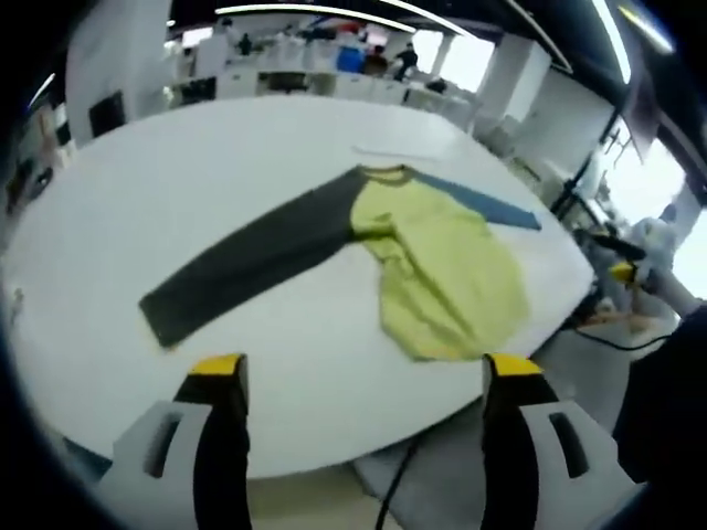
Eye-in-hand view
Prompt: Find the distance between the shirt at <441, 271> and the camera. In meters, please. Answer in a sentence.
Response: In camera coordinates, the shirt at <441, 271> has a depth of 0.336 meters.

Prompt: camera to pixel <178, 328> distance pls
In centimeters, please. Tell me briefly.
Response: The camera is separated from pixel <178, 328> by 19.9 centimeters.

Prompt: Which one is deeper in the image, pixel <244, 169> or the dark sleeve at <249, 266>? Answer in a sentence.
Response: Checking the dark sleeve at <249, 266> against pixel <244, 169>, the farther from the camera turns out to be pixel <244, 169>.

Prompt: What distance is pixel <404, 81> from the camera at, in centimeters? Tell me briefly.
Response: The z-distance from the camera to pixel <404, 81> is 214.8 centimeters.

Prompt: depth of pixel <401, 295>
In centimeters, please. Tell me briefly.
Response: Pixel <401, 295> lies at roughly 30.1 centimeters from the camera.

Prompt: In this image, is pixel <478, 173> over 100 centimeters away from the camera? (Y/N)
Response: N.

